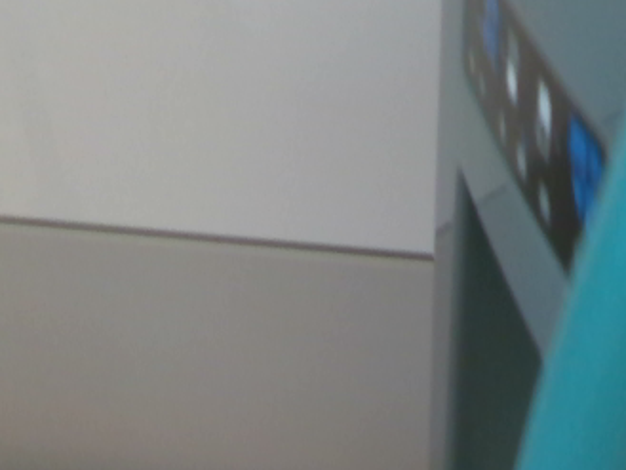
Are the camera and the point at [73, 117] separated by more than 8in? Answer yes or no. yes
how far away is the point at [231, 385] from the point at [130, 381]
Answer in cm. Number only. 4.8
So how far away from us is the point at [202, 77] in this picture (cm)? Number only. 45.0
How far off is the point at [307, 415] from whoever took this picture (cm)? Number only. 56.0
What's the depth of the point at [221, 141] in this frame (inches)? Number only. 18.3
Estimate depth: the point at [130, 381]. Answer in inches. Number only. 22.1
